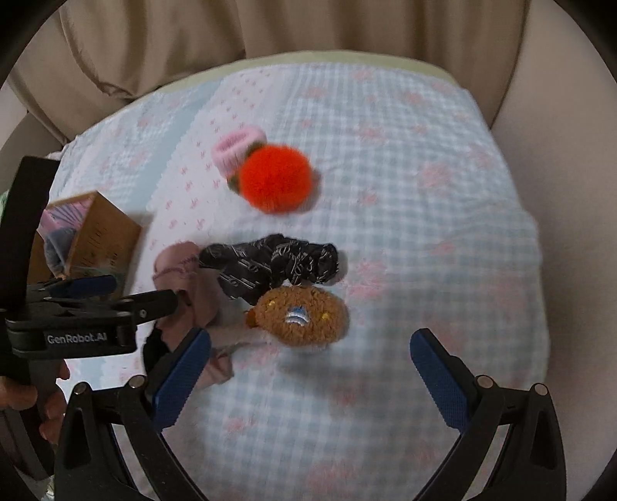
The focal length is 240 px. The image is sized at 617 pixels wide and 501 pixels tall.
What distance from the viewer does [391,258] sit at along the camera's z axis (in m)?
0.210

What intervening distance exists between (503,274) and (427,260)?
9.1cm

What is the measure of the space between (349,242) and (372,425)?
0.169m

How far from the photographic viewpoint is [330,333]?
6.68 inches

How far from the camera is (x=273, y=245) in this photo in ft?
0.621

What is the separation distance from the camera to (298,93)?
332 millimetres

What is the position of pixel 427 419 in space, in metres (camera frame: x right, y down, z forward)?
(0.104, 0.137, 0.150)

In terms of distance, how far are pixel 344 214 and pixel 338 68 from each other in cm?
36.5

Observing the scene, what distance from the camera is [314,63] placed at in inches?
15.30

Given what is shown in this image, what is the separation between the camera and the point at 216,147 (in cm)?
24.4

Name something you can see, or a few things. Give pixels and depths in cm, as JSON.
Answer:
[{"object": "bed", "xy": [424, 231], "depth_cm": 21.4}, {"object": "brown plush toy", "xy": [302, 316], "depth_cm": 17.0}]

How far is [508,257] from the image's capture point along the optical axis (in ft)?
0.598

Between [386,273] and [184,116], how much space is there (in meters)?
0.477

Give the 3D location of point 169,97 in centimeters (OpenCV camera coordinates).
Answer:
(-36.7, -43.6, 43.1)

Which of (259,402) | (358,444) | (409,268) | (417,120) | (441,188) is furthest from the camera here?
(417,120)

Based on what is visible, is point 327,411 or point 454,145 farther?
point 454,145

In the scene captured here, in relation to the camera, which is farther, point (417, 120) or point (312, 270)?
point (417, 120)

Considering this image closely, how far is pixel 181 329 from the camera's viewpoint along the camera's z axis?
0.184m
